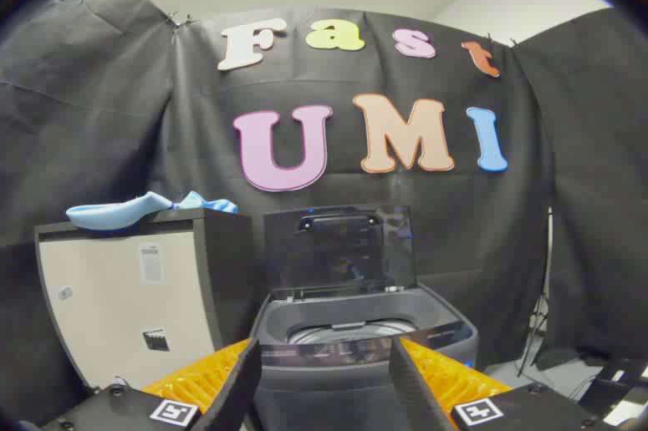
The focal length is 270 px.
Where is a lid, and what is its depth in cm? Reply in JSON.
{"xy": [339, 247], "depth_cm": 61.9}
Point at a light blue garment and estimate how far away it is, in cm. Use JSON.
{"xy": [116, 215], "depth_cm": 26.0}
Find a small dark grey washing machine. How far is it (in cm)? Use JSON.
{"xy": [347, 301], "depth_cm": 60.2}
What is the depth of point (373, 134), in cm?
77.5
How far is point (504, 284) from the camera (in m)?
0.885
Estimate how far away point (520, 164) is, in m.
0.864
